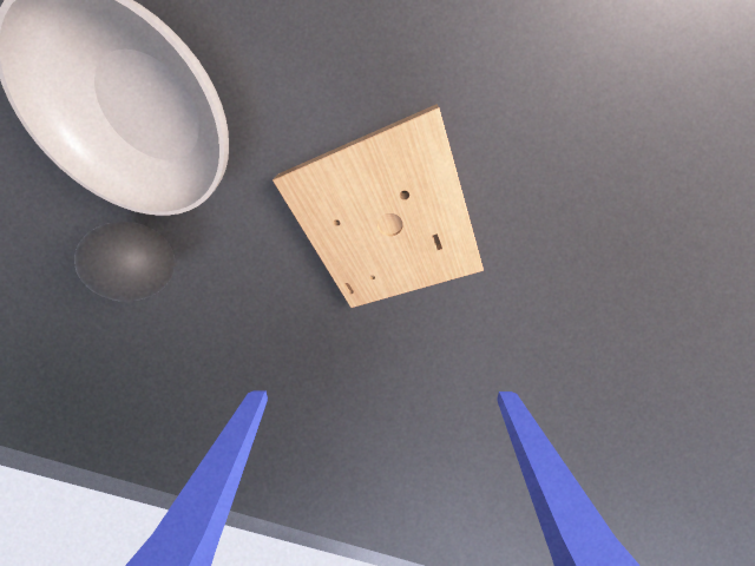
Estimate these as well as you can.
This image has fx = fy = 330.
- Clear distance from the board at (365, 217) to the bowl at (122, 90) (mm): 27 mm
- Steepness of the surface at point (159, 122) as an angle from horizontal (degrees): 0°
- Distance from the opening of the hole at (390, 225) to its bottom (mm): 3 mm
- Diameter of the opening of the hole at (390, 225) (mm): 18 mm
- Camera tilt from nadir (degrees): 38°
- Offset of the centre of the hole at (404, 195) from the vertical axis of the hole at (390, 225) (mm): 23 mm
